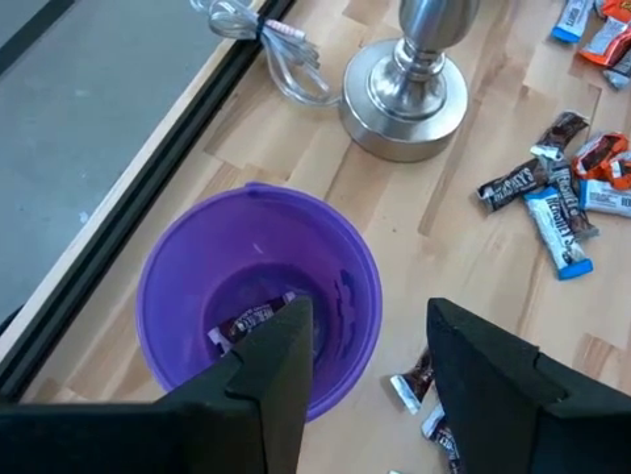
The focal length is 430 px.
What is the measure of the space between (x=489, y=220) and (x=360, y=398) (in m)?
0.210

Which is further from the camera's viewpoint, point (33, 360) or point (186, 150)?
point (186, 150)

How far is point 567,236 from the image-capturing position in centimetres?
39.6

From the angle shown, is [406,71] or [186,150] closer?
[406,71]

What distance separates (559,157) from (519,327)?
185 millimetres

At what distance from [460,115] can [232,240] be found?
254mm

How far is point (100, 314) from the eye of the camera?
363 mm

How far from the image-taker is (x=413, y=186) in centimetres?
42.0

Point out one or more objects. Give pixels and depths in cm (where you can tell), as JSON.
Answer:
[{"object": "dark candy", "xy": [245, 323]}, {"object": "purple basket", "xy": [258, 296], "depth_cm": 37.3}]

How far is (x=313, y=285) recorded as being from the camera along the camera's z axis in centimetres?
37.0

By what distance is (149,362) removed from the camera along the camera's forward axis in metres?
0.241

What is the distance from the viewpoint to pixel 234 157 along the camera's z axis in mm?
418

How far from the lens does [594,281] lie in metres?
0.397

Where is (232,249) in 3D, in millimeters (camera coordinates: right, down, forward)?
(-66, 10, 342)

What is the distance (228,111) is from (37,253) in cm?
104.9

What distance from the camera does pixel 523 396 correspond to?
0.200ft

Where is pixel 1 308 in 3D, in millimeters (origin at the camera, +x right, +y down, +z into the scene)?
(-835, 191, 1158)

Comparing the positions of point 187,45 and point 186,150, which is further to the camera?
point 187,45
